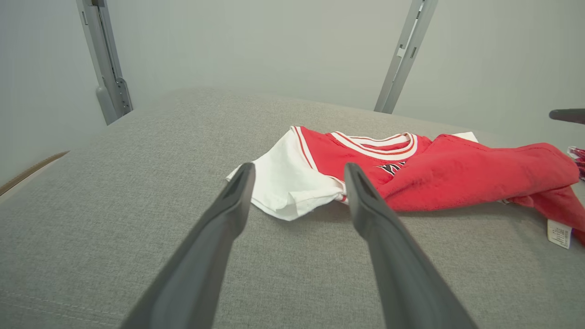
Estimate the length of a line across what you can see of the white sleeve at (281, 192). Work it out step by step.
Real size ≈ 7.2 cm
Edges: (262, 210), (310, 167)
Apparent size = √((310 - 262)² + (210 - 167)²) = 64 px
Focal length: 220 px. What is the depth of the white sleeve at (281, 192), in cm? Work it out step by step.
Distance = focal length · real size / apparent size = 220 · 7.2 / 64 = 24.8 cm
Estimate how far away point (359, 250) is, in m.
0.222
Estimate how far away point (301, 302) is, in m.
0.187
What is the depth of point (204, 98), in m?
0.464
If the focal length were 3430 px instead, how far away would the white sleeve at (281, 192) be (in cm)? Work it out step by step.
Distance = focal length · real size / apparent size = 3430 · 7.2 / 64 = 385.9 cm
